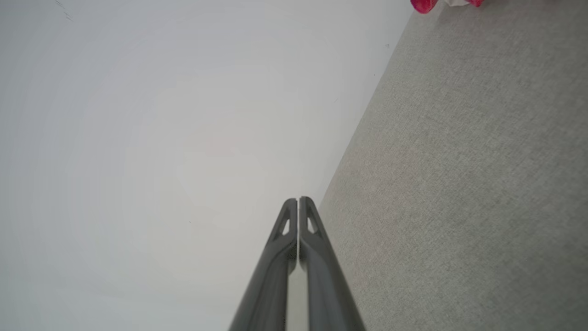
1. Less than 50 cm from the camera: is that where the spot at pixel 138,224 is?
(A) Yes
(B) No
B
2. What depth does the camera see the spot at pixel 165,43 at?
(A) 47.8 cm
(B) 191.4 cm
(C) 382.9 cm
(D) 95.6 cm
A
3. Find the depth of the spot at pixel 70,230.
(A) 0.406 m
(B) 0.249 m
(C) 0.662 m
C
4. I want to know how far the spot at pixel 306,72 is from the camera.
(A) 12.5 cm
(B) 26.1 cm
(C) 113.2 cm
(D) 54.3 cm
D
